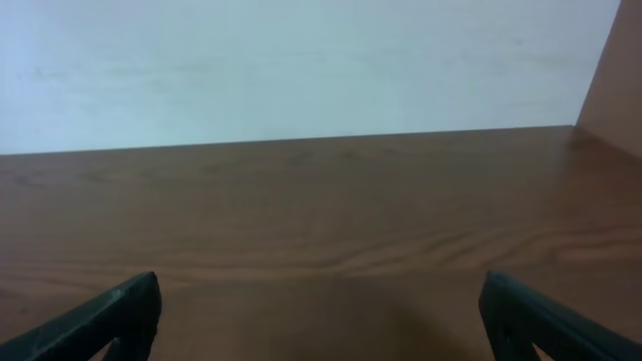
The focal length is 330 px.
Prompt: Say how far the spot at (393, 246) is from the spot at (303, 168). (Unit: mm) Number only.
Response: 209

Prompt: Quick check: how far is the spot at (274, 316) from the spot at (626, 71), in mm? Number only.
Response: 666

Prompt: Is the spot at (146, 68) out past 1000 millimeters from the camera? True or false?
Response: False.

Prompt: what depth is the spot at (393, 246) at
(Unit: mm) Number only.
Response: 356

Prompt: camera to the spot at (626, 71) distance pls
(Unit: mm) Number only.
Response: 529

